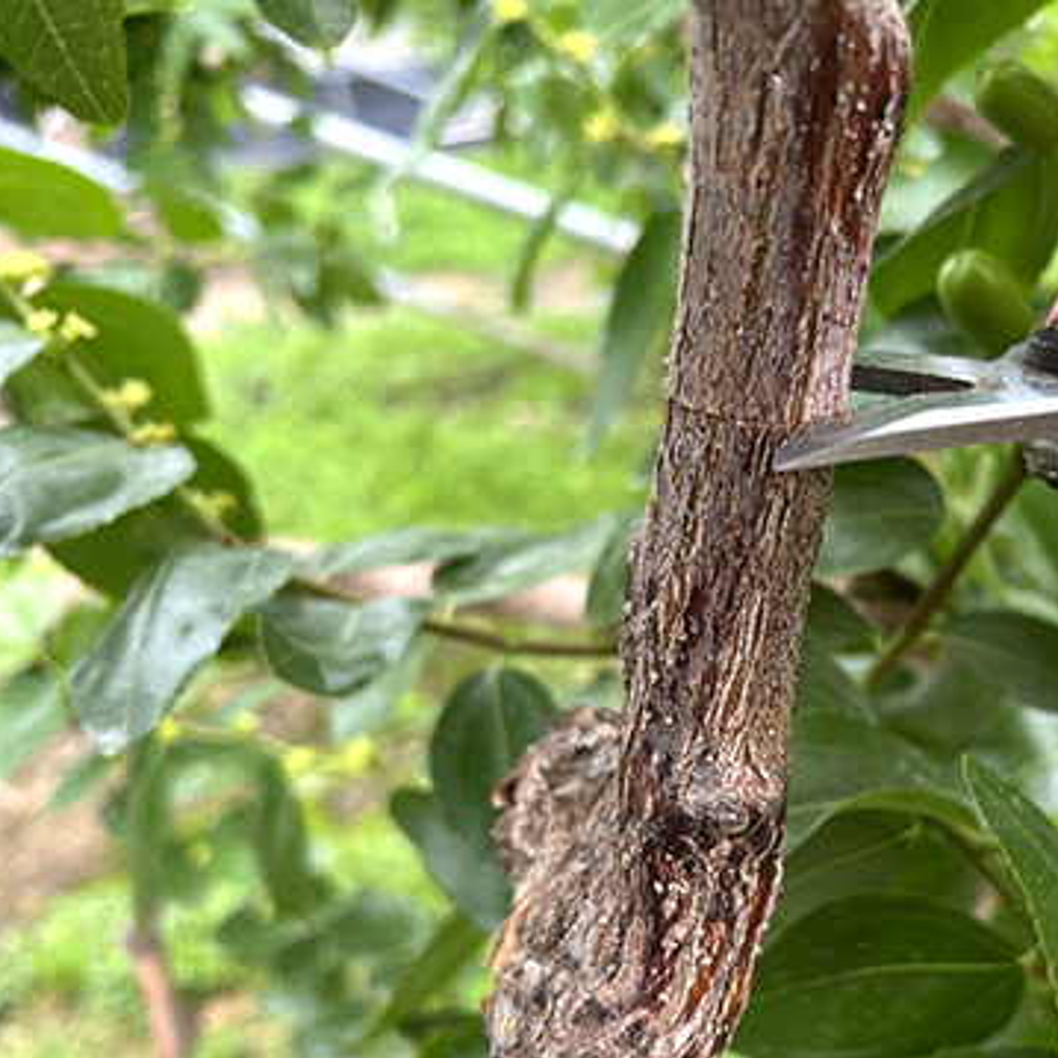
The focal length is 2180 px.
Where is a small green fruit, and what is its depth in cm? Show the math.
Pixel: (985, 299)
Endpoints: (953, 254), (1015, 343)
Size in the image = √((1015 - 953)² + (343 - 254)²) = 108 px
True size ≈ 1.5 cm
Depth = focal length · true size / size in the image = 2180 · 1.5 / 108 = 30.3 cm
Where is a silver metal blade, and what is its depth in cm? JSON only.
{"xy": [982, 419], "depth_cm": 23.4}
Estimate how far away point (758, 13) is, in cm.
20.6
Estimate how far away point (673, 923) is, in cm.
24.8
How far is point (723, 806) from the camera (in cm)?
24.4
